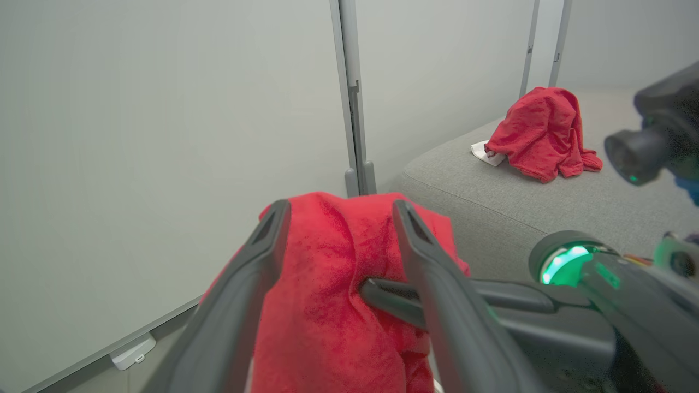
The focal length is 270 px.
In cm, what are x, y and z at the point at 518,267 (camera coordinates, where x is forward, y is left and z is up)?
(40.0, -25.5, -12.0)

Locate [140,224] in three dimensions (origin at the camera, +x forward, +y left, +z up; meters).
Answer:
(0.557, 0.448, -0.076)

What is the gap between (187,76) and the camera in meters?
0.522

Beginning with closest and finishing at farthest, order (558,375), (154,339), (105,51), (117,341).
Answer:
(558,375) → (105,51) → (117,341) → (154,339)

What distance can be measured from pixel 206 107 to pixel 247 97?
90 mm

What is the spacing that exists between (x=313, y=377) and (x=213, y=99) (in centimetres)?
60.2

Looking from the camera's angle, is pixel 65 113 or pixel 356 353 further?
pixel 65 113

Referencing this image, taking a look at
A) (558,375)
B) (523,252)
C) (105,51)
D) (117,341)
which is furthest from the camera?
(117,341)

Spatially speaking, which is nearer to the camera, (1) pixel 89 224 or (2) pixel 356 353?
(2) pixel 356 353

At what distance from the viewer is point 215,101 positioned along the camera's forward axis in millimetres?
569

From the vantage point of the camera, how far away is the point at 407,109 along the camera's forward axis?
3.044 feet

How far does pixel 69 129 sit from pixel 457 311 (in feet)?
2.145

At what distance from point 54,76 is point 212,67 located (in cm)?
25.2

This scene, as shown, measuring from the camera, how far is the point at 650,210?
1.139 feet

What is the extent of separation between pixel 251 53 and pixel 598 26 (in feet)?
4.293

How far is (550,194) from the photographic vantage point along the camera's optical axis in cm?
41.6

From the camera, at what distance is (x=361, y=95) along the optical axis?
2.601 feet

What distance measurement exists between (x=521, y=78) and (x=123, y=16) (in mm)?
1562

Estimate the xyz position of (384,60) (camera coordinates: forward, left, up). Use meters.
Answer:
(0.794, -0.101, 0.383)

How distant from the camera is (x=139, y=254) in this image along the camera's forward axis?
0.574 metres

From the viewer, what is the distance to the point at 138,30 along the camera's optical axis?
45.4cm

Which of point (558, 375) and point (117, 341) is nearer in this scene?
point (558, 375)

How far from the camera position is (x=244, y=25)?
0.553 meters
